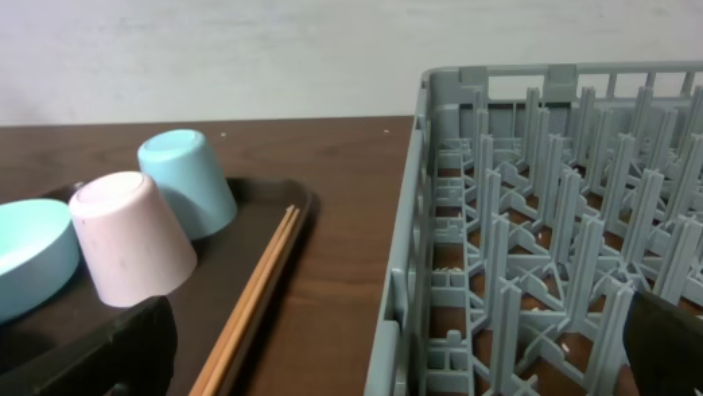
the pale pinkish-white cup at column 135, row 247 left or right of hand = left
the light-blue bowl at column 39, row 221 offset left or right of the gripper = left by 12.7 in
the light-blue cup at column 178, row 160 side relative to gripper (left/right) = left
claw tip to the black tray at column 73, row 313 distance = 13.6 in
forward end effector travel left to the light-blue bowl at column 39, row 221 = 10.0 in
the light-blue cup at column 178, row 160 camera range = 14.4 in
